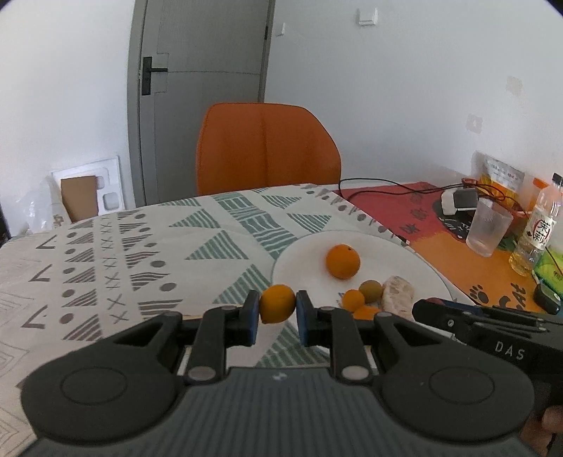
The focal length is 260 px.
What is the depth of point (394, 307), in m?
0.251
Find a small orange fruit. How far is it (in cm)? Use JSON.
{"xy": [277, 304], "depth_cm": 13.1}
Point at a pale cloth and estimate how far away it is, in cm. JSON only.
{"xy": [148, 246], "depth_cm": 32.3}
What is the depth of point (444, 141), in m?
0.705
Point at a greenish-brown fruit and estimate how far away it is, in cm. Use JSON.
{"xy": [370, 290], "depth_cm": 26.8}
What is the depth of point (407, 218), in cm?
51.1
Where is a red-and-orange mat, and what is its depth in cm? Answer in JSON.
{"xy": [440, 229], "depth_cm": 49.1}
